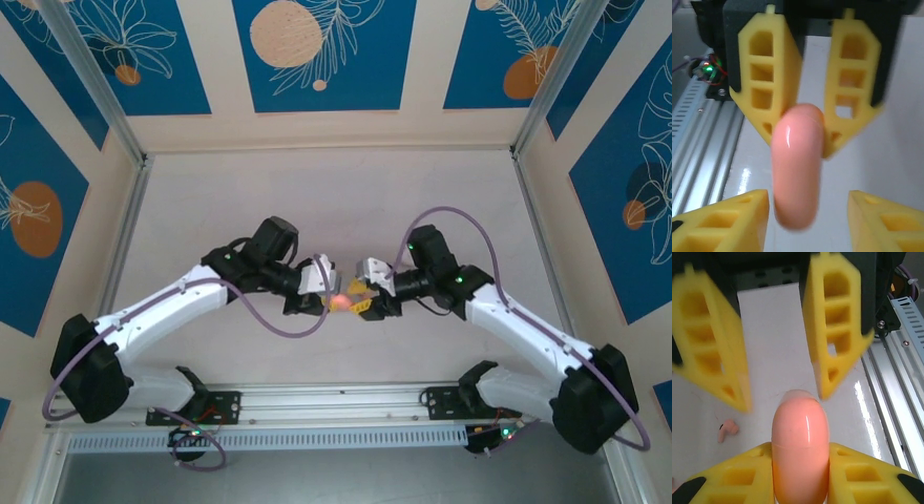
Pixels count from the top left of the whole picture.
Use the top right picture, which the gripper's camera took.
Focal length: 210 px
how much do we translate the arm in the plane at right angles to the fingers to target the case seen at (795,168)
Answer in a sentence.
Aiming the tool tip at the case seen at (795,168) without moving forward requires 5 mm left and 21 mm up.
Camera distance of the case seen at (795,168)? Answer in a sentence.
By my estimate, the case seen at (795,168) is 80 mm from the camera.
